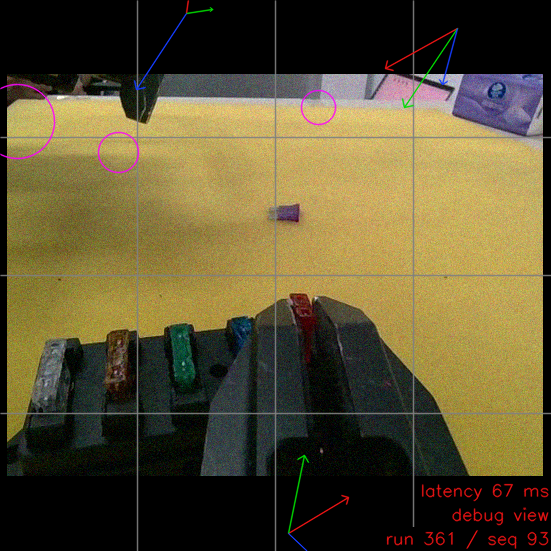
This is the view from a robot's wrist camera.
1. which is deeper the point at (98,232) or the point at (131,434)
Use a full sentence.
Checking the point at (98,232) against the point at (131,434), the farther from the camera turns out to be the point at (98,232).
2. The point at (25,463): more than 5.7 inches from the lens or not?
no
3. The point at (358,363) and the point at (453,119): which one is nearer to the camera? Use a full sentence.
The point at (358,363) and the point at (453,119) differ in depth, and the closer of them is the point at (358,363).
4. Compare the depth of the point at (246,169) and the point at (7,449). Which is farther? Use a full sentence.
Of the pair the point at (246,169) and the point at (7,449), the one farther out is the point at (246,169).
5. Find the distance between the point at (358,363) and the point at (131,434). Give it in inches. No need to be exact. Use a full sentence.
The straight-line distance between the point at (358,363) and the point at (131,434) is 2 inches.
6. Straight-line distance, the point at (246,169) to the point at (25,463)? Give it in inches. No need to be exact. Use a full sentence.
distance from the point at (246,169) to the point at (25,463) is roughly 10 inches
